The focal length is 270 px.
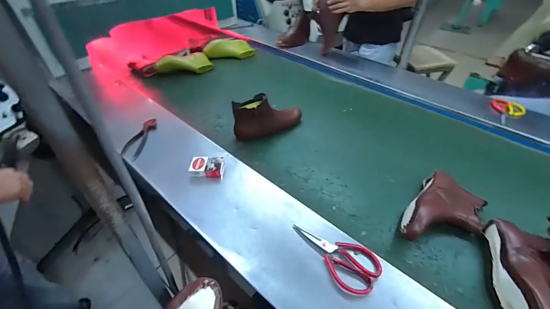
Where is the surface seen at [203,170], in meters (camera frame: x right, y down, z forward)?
(-0.200, 0.045, 0.746)

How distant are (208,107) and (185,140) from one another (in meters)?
0.218

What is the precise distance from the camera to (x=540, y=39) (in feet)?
3.903

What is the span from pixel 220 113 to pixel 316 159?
0.425 m

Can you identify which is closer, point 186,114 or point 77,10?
point 186,114

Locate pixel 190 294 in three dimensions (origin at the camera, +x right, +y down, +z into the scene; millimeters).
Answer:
(-133, 220, 418)

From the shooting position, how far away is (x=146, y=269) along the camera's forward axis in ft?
1.855

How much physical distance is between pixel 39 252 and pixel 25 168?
43.2 centimetres

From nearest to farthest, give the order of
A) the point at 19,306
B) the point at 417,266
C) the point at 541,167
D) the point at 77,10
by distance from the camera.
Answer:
the point at 417,266 < the point at 19,306 < the point at 541,167 < the point at 77,10

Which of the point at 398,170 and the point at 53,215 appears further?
the point at 53,215

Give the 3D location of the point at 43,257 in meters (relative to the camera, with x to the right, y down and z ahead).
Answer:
(-1.087, 0.484, 1.256)

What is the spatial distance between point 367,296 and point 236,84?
98.9cm

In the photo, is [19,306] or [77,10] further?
[77,10]

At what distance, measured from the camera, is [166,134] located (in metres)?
0.902

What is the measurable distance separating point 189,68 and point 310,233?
3.341ft

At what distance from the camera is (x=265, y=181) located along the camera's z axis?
74.9 centimetres

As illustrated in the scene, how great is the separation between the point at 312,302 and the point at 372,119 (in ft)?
2.423

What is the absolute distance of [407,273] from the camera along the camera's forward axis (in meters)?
0.581

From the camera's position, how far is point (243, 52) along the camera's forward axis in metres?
1.410

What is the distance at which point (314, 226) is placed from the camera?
25.07 inches

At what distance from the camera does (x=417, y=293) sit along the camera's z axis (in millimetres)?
528

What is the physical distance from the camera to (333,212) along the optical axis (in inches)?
28.01

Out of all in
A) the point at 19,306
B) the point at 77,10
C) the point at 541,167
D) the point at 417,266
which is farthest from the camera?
the point at 77,10
